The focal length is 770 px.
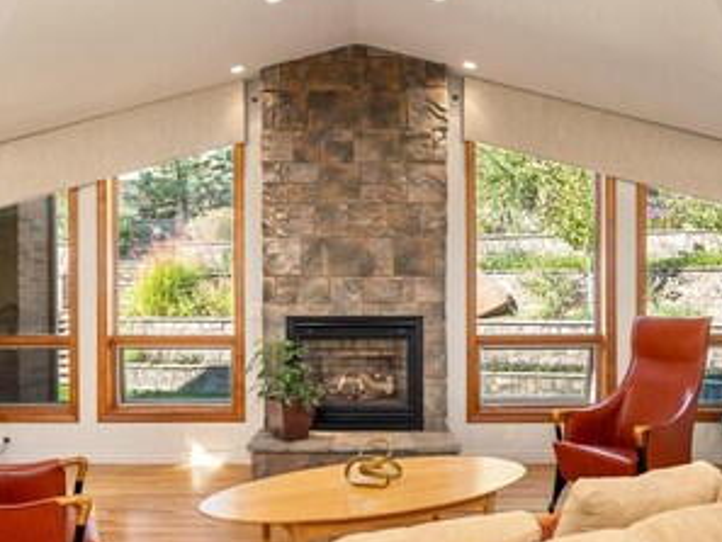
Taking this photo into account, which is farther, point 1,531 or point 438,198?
point 438,198

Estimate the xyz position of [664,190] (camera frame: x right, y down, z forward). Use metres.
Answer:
(2.27, -0.59, 5.81)

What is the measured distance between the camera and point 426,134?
5.88 meters

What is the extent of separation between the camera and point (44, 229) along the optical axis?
19.7 feet

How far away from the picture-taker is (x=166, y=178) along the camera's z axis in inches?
237

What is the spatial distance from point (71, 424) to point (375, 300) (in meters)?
2.53

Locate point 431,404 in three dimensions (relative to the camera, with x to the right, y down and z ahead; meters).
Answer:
(0.53, 1.01, 5.71)

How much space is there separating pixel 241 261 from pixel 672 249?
132 inches

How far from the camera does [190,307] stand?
235 inches

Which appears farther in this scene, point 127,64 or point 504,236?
point 504,236

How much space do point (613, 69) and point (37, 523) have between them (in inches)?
167

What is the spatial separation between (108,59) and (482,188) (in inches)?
114

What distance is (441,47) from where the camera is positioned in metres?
5.55

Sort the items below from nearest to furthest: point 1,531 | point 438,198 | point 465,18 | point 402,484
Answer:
1. point 1,531
2. point 402,484
3. point 465,18
4. point 438,198

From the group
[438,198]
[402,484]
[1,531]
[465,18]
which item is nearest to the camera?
[1,531]

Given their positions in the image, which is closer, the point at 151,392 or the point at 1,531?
the point at 1,531

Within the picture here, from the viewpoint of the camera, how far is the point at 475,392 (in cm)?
588

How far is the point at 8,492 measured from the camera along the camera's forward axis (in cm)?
296

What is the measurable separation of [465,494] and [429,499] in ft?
0.57

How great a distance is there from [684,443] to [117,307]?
4.14 m

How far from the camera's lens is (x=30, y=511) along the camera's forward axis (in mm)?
2463

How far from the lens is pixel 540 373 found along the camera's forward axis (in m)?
5.97

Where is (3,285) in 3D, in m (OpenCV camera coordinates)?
(-2.80, 0.12, 5.94)
